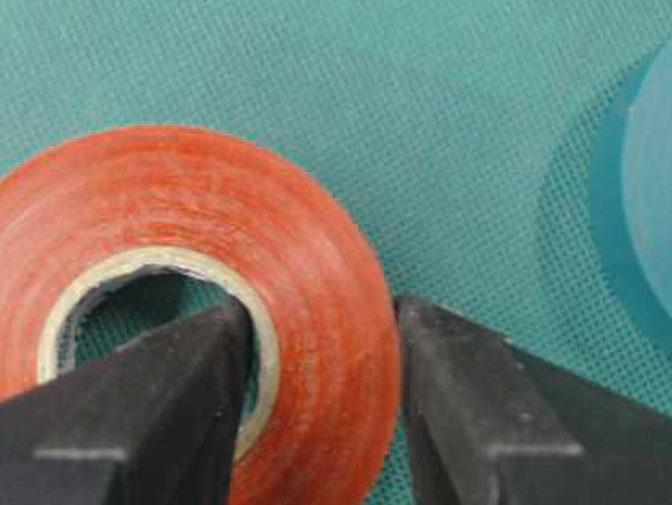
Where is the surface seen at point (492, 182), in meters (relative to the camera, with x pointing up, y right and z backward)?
(0.012, 0.027, -0.184)

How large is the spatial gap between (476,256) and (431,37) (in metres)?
0.039

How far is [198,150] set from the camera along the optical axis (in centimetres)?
16.1

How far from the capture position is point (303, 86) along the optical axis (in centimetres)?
18.3

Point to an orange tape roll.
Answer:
[333,250]

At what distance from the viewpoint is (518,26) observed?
187mm

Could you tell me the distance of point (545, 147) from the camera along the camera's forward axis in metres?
0.186

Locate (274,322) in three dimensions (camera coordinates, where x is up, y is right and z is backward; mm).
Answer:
(-11, -10, -160)

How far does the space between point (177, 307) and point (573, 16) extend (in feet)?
0.286

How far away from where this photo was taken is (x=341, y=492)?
0.161 metres

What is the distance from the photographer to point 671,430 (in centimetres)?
9.2

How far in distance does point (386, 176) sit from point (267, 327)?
3.9 centimetres

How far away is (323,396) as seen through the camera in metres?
0.160

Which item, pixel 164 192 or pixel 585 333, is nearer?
pixel 164 192

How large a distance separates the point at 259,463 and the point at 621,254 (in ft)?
0.223

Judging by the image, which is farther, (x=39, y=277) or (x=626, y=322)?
(x=626, y=322)

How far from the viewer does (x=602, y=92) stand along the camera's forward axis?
187 millimetres

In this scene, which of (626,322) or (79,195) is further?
(626,322)
